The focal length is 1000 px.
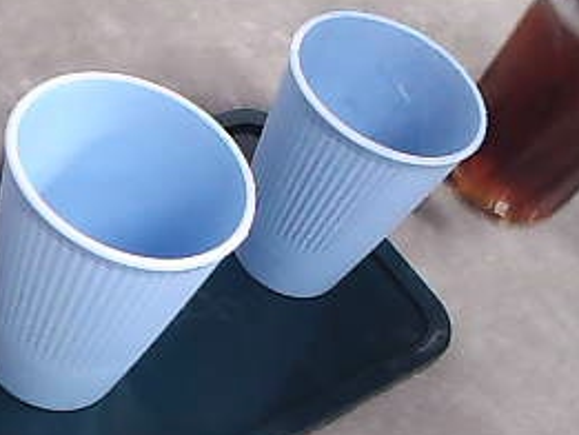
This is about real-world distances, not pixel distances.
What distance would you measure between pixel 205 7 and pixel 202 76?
6.2 centimetres

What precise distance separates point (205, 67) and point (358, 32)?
5.80 inches

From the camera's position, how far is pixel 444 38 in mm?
674

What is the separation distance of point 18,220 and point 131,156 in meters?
0.07

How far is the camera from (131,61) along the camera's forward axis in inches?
21.02

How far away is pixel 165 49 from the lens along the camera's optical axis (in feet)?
1.81

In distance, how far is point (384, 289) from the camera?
0.49 m

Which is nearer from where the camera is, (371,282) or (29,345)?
(29,345)

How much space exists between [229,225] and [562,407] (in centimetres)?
23.9

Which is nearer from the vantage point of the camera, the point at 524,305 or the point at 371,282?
the point at 371,282

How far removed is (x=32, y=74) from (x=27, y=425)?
0.657ft

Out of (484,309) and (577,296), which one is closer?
(484,309)

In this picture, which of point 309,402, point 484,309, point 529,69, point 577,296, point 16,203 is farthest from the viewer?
point 577,296

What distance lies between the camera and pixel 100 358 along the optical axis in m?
0.34

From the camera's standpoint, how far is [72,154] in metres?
0.35

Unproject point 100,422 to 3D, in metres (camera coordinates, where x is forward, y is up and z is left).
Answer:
(0.381, -0.079, 0.072)

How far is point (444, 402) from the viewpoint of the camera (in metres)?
0.47

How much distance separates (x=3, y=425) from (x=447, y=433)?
19.9 cm

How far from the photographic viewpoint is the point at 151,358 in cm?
41.0

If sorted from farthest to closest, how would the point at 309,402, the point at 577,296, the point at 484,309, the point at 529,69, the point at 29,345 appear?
the point at 577,296 → the point at 484,309 → the point at 529,69 → the point at 309,402 → the point at 29,345

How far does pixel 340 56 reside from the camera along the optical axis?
433mm

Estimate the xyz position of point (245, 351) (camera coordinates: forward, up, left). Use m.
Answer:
(0.434, -0.058, 0.019)

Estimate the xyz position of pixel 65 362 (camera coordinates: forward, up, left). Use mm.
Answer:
(343, -51, 78)
